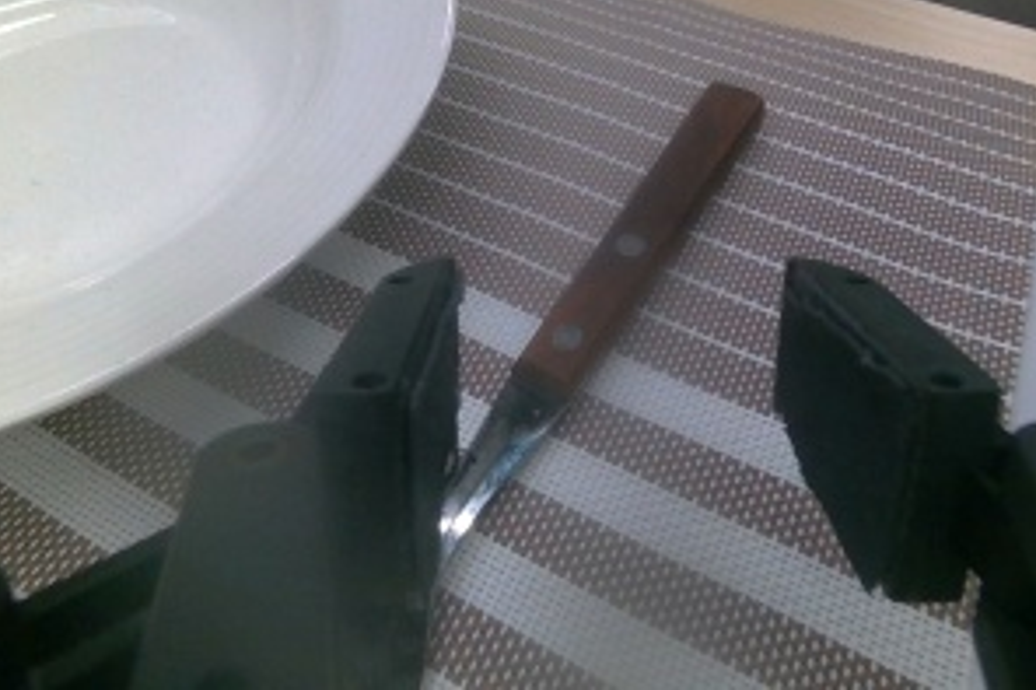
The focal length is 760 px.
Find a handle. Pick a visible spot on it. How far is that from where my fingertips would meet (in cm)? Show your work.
Where the fingertips would meet: at (612, 313), depth ≈ 11.2 cm
Handle: at (600, 295), depth ≈ 15.3 cm
Forward = object depth - fingertip depth = 15.3 - 11.2 = 4.1 cm
Right of the fingertips ≈ 0.1 cm
Down from the fingertips ≈ -0.1 cm
Total distance = sqrt(forward^2 + right^2 + down^2) = sqrt(4.1^2 + 0.1^2 + (-0.1)^2) = 4.1 cm
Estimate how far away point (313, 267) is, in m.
0.169
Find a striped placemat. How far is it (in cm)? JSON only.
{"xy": [649, 572], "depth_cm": 12.9}
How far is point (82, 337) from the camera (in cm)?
12.1
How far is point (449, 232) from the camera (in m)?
0.175
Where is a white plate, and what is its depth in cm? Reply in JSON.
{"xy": [134, 33], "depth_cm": 21.0}
